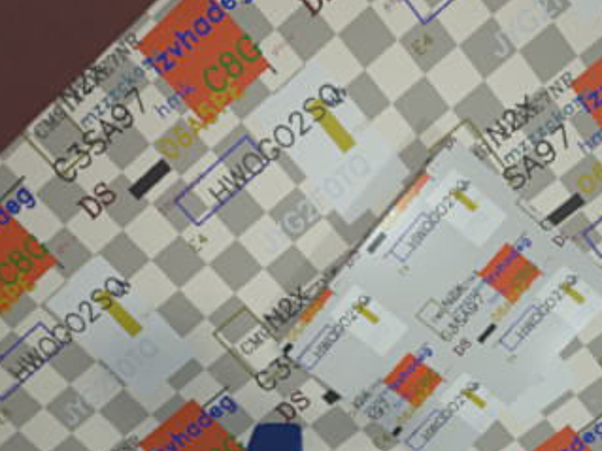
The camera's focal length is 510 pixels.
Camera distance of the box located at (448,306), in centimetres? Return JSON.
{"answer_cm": 29.3}
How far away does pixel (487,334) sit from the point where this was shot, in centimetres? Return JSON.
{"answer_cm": 29.3}
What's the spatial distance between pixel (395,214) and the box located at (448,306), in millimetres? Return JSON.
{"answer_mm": 64}
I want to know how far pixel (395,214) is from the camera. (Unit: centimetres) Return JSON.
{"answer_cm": 28.9}
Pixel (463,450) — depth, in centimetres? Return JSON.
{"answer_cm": 30.4}
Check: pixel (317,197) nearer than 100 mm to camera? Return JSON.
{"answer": false}
